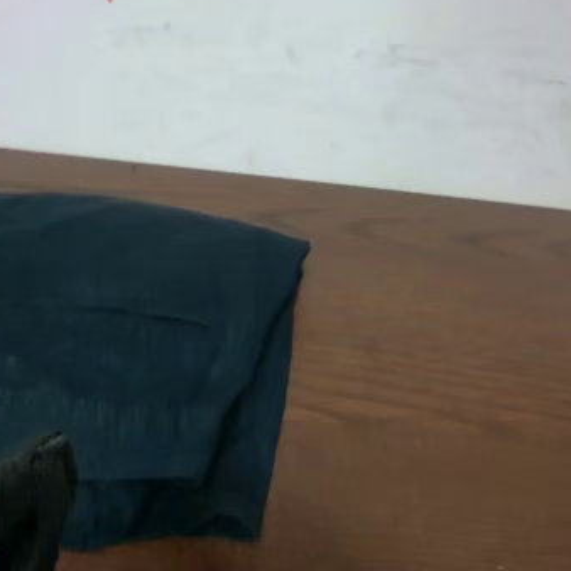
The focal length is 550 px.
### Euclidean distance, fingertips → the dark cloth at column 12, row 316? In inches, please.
10.4

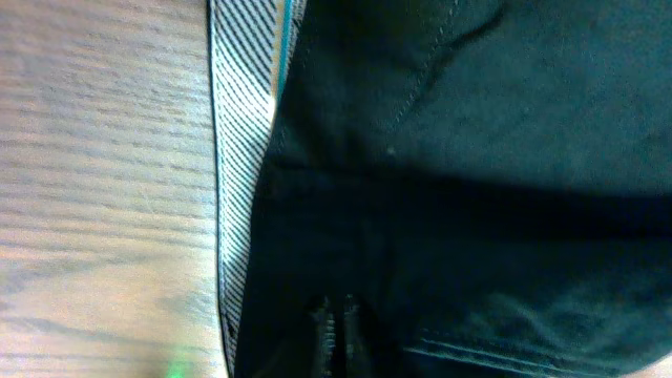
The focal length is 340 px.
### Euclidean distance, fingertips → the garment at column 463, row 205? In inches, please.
3.1

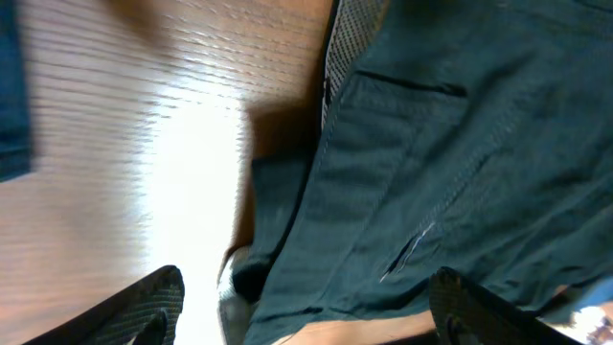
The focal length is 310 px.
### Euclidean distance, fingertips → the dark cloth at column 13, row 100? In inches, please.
4.4

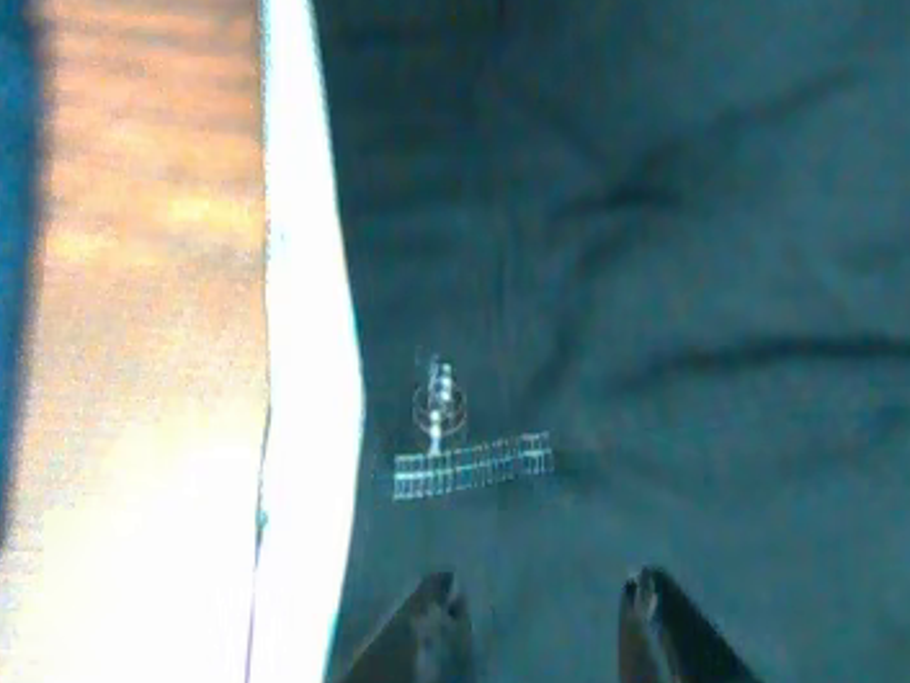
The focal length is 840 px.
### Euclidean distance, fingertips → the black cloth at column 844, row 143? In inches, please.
8.4

